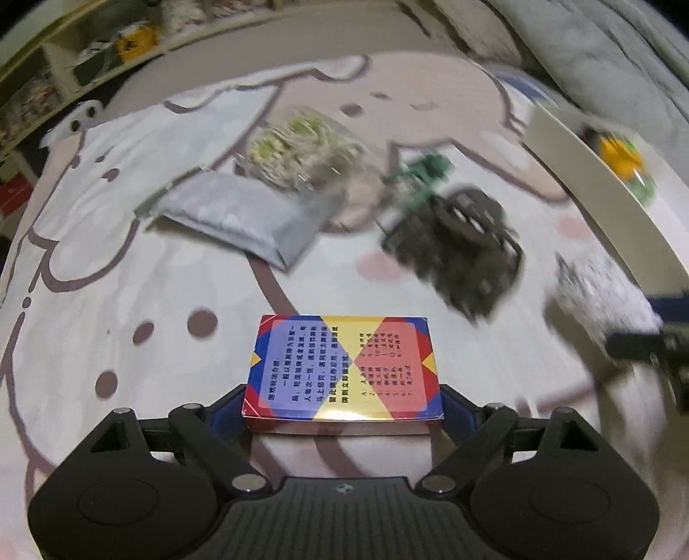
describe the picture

A black gripper holds a small colourful box over a surface covered in cartoon-print fabric, with a silver-grey packet, a dark brown item and other small things lying around and a white open box at the right.

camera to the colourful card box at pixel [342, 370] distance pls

About 13.2 cm.

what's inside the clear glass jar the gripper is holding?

It's not a glass jar, the gripper has a small printed box between its fingers.

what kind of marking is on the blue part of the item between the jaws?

rows of Chinese characters

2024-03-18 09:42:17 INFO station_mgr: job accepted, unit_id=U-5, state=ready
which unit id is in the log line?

U-5

